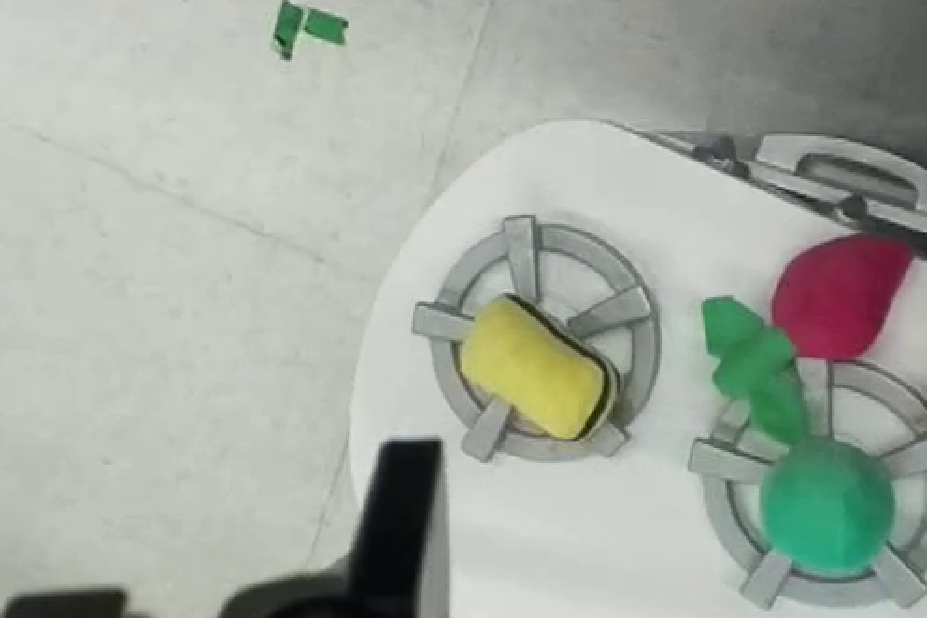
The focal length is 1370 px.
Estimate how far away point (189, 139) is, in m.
1.406
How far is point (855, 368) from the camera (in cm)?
72.8
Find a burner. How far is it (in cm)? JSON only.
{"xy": [533, 254], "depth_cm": 78.7}
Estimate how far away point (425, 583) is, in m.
0.129
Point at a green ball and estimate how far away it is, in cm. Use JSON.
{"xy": [825, 488], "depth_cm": 68.8}
